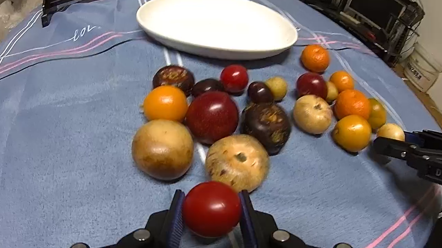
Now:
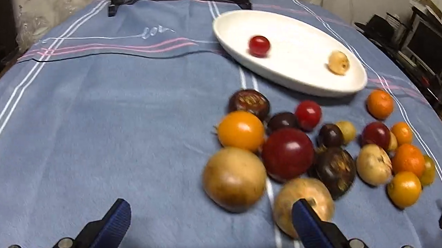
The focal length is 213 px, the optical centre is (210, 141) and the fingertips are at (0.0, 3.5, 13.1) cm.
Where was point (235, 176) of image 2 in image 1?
[157, 144]
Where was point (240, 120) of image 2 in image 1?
[161, 94]
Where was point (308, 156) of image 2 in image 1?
[231, 114]
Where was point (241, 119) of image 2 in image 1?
[162, 93]
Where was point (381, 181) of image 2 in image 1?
[323, 128]
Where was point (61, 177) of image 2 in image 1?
[15, 183]
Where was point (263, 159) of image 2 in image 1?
[188, 125]
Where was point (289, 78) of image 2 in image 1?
[214, 48]
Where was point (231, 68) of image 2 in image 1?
[155, 51]
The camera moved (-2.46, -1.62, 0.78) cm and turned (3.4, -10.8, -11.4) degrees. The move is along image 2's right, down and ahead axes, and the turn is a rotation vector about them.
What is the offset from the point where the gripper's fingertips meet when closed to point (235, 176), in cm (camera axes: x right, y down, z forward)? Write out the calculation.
Match in image 1: (157, 144)
Lens distortion: small
Corrected for the turn = (157, 144) rotated by (-3.4, 10.8, 11.4) degrees = (197, 150)
Disparity in x = 197 - 235 = -38 px
Pixels from centre = 197 - 210 = -13 px
Depth = (focal length * move right - pixels from centre * move ahead) / disparity = (213 * (-2.46) - (-13) * 0.78) / (-38) = (-523.98 - (-10.14)) / (-38) = -513.84 / (-38) = 13.5 cm
Right of the camera = (x - centre x) * depth / focal length = (235 - 210) * 13.5 / 213 = 1.6 cm
Down from the camera = (y - centre y) * depth / focal length = (176 - 141) * 13.5 / 213 = 2.2 cm
Offset = (right, down, depth) - fingertips = (1.6, 2.2, 13.5) - (0.0, 3.5, 13.1) = (1.6, -1.3, 0.4) cm
Would the fingertips close on that exact spot? maybe
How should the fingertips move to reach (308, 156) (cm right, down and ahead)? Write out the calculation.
Match in image 1: (231, 114)
Lens distortion: too large to triangulate
Depth ≈ 14.7 cm
Right of the camera ≈ 7.3 cm
Down from the camera ≈ 1.2 cm
Offset = (right, down, depth) - fingertips = (7.3, 1.2, 14.7) - (0.0, 3.5, 13.1) = (7.3, -2.3, 1.6) cm
Would the fingertips close on that exact spot? no
